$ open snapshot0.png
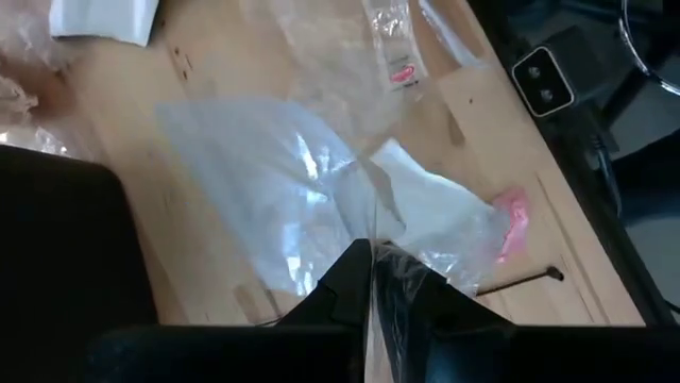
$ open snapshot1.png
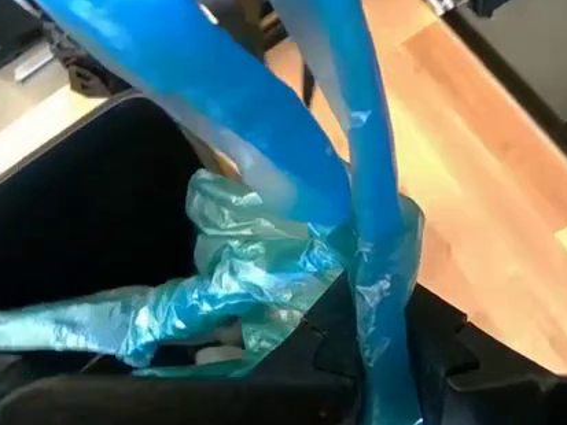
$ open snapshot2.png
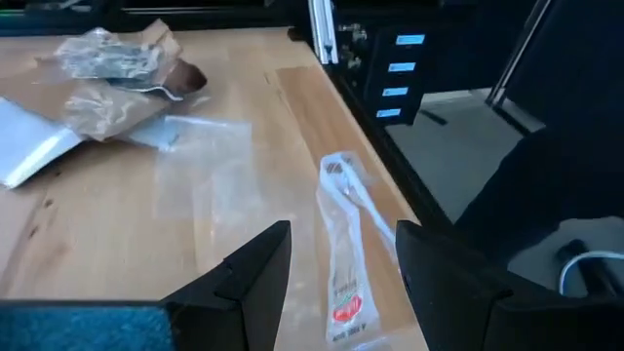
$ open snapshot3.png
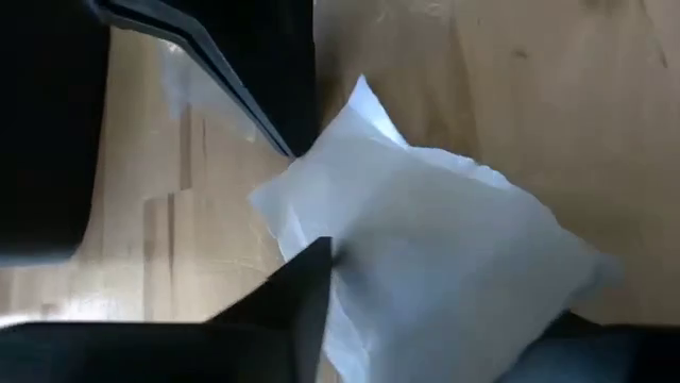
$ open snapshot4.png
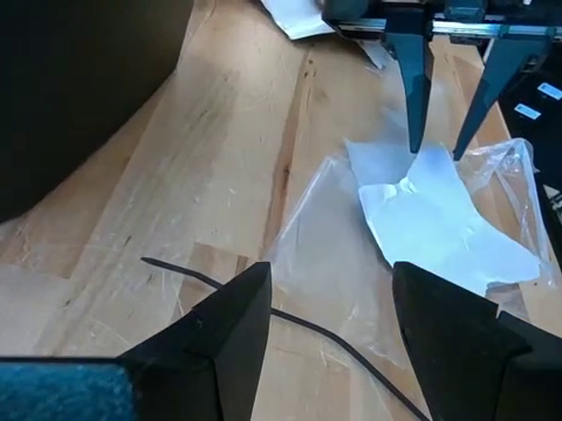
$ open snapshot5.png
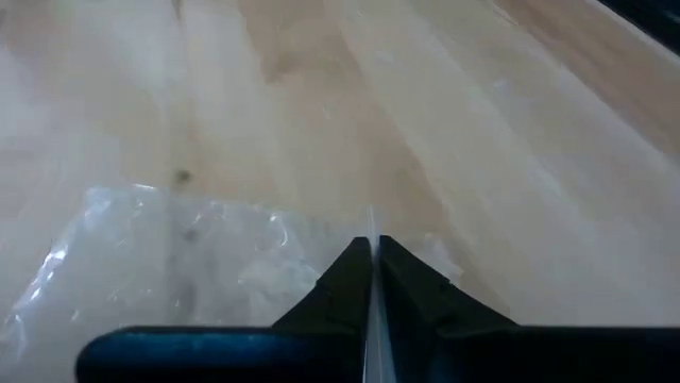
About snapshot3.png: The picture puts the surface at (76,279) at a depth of 21.0 cm.
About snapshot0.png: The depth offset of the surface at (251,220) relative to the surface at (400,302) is 20.5 cm.
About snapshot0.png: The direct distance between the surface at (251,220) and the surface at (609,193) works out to 27.9 cm.
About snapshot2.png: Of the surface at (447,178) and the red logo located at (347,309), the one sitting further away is the surface at (447,178).
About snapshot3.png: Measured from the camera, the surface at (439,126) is 10.0 cm away.
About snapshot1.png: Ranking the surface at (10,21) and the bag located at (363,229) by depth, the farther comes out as the surface at (10,21).
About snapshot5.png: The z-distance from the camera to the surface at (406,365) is 7.4 cm.
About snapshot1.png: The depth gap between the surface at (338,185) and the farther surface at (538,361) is 26.3 cm.
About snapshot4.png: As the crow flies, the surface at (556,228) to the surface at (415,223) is 16.9 cm.
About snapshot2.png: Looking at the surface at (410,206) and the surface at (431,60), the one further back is the surface at (431,60).
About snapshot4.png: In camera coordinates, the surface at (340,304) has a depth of 19.8 cm.
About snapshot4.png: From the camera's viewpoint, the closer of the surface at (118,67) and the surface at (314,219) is the surface at (118,67).
